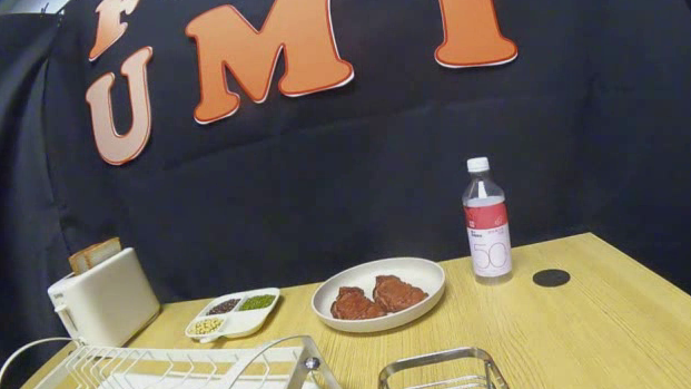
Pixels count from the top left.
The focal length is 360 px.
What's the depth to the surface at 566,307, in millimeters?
about 330 millimeters
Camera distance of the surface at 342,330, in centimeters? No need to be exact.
about 42 centimeters
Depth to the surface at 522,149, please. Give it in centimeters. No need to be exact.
about 59 centimeters
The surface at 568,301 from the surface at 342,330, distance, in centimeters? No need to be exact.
about 28 centimeters
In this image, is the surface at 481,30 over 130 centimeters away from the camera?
no
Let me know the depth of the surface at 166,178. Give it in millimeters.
about 767 millimeters
